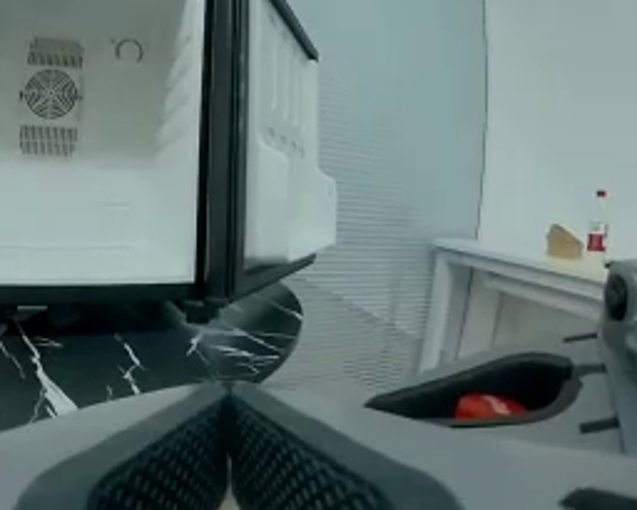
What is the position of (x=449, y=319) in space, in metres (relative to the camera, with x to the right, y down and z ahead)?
(0.557, 0.278, 1.648)

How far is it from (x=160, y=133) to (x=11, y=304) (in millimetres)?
324

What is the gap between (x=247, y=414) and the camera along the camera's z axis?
10.1 cm

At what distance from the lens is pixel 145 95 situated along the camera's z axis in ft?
1.697

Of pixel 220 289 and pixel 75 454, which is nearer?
pixel 75 454

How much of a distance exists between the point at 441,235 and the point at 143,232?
4.052ft

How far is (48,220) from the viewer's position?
46.6 cm

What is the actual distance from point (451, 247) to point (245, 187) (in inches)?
45.83

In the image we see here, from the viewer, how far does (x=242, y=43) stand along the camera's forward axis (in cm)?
36.8

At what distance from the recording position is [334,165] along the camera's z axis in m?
1.202

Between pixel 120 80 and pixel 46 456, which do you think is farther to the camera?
pixel 120 80

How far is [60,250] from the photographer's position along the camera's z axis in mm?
477

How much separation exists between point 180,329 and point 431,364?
51.81 inches

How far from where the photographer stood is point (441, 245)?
1457 mm

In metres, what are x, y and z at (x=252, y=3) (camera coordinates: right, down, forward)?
(-0.066, -0.298, 0.384)

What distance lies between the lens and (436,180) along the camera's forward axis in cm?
145.5

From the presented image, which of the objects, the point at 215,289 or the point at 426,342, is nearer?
the point at 215,289

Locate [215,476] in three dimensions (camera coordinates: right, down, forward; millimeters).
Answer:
(-27, 65, 100)

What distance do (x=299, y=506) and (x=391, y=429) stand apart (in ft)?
0.090

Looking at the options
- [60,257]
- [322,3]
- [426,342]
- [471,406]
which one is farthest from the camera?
[426,342]

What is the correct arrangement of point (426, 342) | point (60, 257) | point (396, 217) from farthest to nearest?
point (426, 342) > point (396, 217) > point (60, 257)

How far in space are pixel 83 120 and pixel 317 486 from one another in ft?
1.923

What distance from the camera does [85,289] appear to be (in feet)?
1.118
